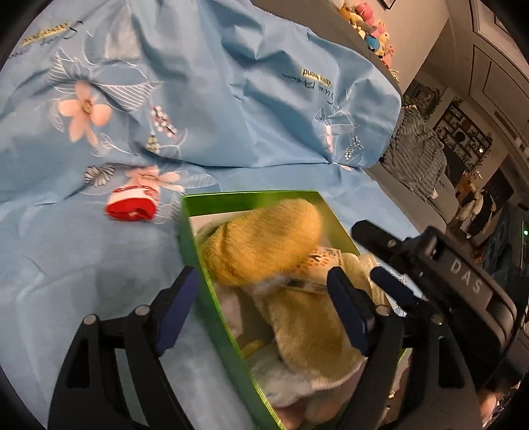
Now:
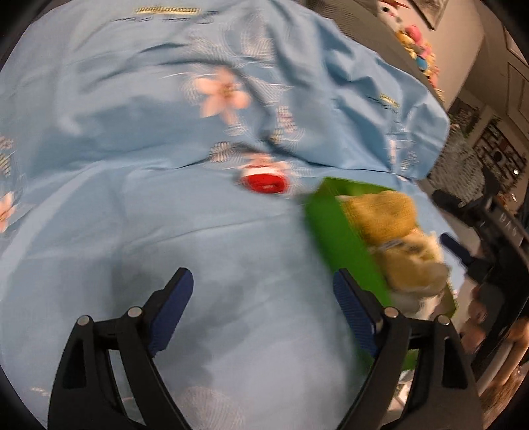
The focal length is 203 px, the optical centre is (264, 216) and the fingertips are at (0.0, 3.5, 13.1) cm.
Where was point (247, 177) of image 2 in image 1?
[108, 206]
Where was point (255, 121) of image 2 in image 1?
[123, 134]
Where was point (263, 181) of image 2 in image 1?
[126, 208]
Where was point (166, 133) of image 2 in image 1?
[45, 167]
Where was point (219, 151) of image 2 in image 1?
[95, 175]
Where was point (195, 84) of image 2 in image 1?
[58, 109]
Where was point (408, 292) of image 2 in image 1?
[299, 369]
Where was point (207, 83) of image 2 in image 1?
[68, 105]
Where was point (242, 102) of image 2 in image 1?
[101, 117]
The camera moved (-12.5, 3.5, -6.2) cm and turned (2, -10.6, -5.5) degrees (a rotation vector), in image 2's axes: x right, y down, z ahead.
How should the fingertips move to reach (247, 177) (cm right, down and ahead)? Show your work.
Match in image 1: (108, 206)
Lens distortion: too large to triangulate
Depth by eye ~ 28.8 cm
Right of the camera = (x - centre x) * depth / focal length = (247 - 264) * 28.8 / 203 = -2.4 cm
Down from the camera = (y - centre y) * depth / focal length = (177 - 216) * 28.8 / 203 = -5.5 cm
Offset = (right, down, depth) - fingertips = (-2.4, -5.5, 28.8) - (0.0, 3.5, 13.1) = (-2.4, -9.0, 15.7) cm
Is that point where the fingertips would close? no
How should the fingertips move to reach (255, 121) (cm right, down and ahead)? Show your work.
Match in image 1: (123, 134)
Lens distortion: too large to triangulate
Depth by eye ~ 30.8 cm
Right of the camera ~ -1.5 cm
Down from the camera ~ -15.5 cm
Offset = (right, down, depth) - fingertips = (-1.5, -15.5, 30.8) - (0.0, 3.5, 13.1) = (-1.5, -19.0, 17.7) cm
Is that point where the fingertips would close? no
